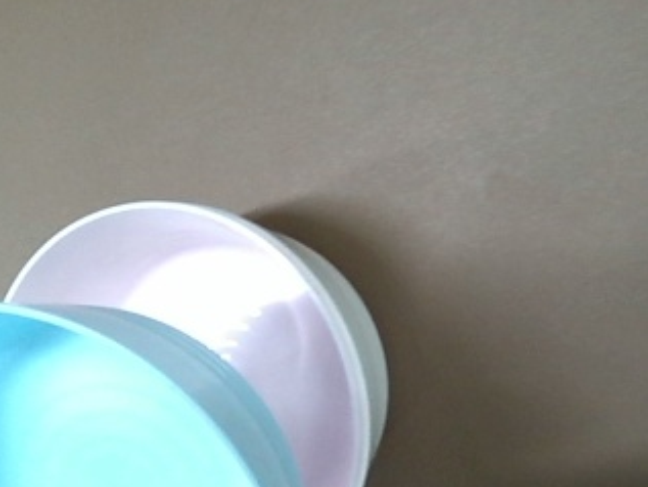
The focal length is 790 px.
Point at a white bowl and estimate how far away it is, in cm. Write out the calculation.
Location: (197, 269)
Endpoints: (88, 217), (374, 447)
Span in pixels = √((374 - 88)² + (447 - 217)²) = 367 px
True span ≈ 11.6 cm
Distance = focal length · true span / span in pixels = 790 · 11.6 / 367 = 25.0 cm
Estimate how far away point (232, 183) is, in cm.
27.1
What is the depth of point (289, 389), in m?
0.258
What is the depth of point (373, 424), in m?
0.247
